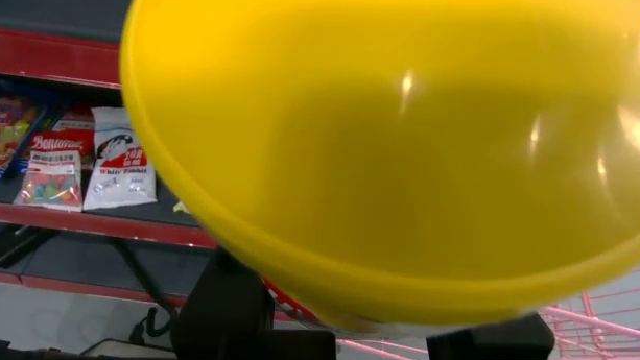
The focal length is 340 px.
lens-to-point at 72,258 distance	100.7 cm.
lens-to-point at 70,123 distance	72.4 cm.
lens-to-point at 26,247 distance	99.6 cm.
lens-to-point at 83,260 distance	100.6 cm.
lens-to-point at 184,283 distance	99.5 cm.
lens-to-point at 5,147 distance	68.3 cm.
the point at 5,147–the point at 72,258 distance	45.3 cm.
